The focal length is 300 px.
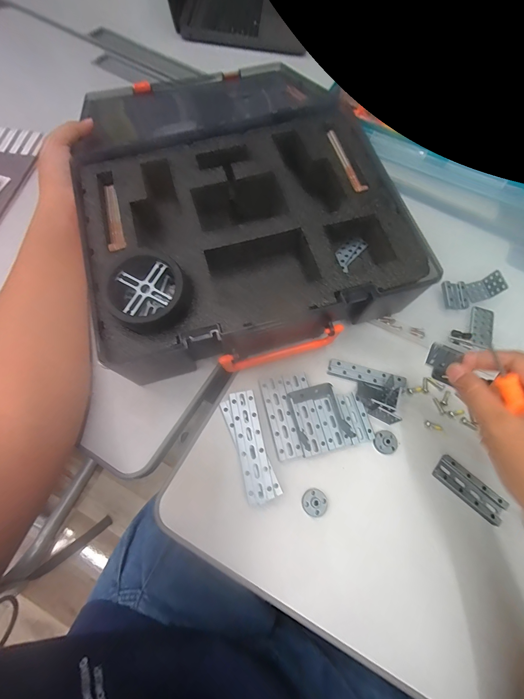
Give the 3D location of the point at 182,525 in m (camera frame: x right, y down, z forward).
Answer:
(-0.068, 0.152, 0.259)

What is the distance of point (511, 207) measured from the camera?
1.320 ft

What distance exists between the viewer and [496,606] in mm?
243

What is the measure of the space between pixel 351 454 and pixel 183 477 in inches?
6.13

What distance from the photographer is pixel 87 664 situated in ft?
0.583

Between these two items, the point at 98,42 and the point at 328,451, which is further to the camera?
the point at 98,42

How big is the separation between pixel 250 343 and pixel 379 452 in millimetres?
161

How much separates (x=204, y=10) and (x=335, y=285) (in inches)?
25.67

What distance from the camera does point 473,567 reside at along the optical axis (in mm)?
255

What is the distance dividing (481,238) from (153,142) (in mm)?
423

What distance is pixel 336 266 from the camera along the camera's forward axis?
273 millimetres

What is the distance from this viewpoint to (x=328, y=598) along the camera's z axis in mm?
248

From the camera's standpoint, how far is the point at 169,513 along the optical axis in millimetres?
258

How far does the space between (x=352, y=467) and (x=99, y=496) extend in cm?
78.5

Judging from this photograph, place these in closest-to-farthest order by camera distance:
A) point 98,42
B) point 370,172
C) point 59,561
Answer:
point 370,172 < point 98,42 < point 59,561

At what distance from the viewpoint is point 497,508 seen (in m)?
0.273

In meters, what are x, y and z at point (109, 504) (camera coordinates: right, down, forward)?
(-0.399, 0.404, 0.784)

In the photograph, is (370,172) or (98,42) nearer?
(370,172)

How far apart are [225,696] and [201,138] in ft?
1.636

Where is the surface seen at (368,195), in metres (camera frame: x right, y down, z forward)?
(0.106, -0.154, 0.300)

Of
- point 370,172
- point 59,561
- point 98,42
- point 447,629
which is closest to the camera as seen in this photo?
point 447,629

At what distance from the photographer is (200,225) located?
0.283 meters

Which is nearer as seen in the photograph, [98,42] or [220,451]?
[220,451]
